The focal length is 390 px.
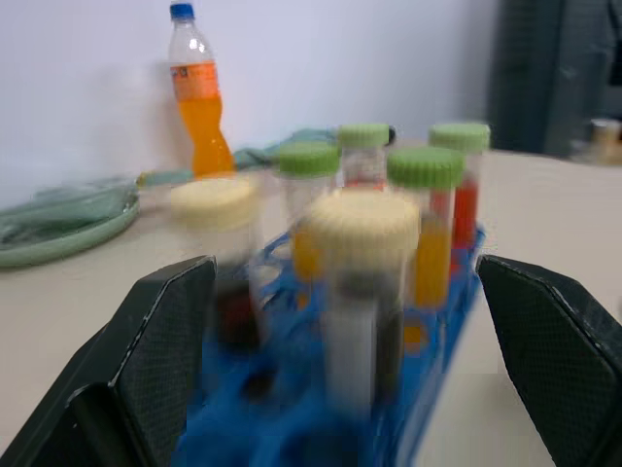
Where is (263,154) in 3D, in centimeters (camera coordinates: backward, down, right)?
(-66.9, -13.6, -8.3)

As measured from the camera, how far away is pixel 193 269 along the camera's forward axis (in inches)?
3.45

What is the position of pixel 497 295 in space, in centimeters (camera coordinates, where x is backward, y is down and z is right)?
(-9.2, 1.5, 4.4)

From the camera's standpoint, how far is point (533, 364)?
7.7 cm

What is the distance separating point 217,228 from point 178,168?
0.538m

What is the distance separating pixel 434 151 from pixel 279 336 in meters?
0.114

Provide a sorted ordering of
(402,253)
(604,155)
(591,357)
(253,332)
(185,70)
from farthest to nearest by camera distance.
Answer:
(604,155), (185,70), (253,332), (402,253), (591,357)

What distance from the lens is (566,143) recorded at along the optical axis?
1059mm

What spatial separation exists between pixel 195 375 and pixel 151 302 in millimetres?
23

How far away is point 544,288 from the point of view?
0.073 m

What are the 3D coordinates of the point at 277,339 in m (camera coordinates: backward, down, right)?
(-0.181, 0.049, -0.016)

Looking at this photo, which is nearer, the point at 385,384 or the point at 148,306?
the point at 148,306

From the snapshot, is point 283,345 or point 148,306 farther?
point 283,345

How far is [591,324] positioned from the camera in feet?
0.208

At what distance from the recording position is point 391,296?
120mm

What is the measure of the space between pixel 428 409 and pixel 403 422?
2.48 inches

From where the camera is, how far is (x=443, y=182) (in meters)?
0.169

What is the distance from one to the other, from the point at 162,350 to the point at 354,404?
0.087m

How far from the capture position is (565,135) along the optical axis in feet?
3.439

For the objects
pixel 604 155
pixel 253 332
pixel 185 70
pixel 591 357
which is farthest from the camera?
pixel 604 155

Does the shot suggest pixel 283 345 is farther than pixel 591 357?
Yes

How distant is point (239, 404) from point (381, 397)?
0.176 feet

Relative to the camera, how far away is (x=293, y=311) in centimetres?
20.1
